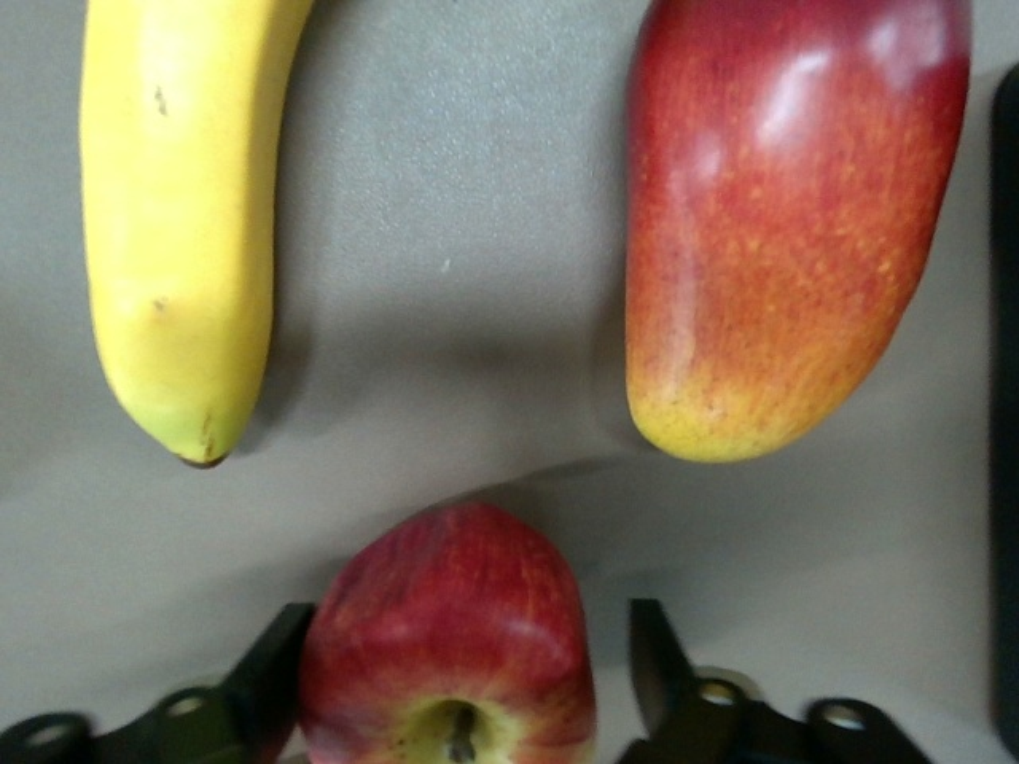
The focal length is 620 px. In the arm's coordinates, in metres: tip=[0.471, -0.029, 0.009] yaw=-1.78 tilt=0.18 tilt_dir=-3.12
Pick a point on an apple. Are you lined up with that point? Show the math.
Apple: at (451, 639)
Spot straight below the gripper: (475, 622)
Offset right in the picture ≈ -0.004 m
Offset up in the picture ≈ 0.023 m (measured in the arm's xy plane; from this camera angle, the point appears below the landing spot)
Picture right, in the arm's axes = (cos(yaw), sin(yaw)) = (cos(-1.78), sin(-1.78)) = (-0.208, -0.978)
Picture up, in the arm's axes = (-sin(yaw), cos(yaw)) = (0.978, -0.208)
Move = offset right * picture right + offset up * picture up = -0.004 * (-0.208, -0.978) + 0.023 * (0.978, -0.208) = (0.023, -0.001) m
Goal = tip + move = (0.471, -0.029) + (0.023, -0.001) = (0.494, -0.030) m
Length of the move = sqrt(0.023^2 + (-0.001)^2) = 0.023 m
Lined up (within 0.02 m)? 0.023 >= 0.02, so no
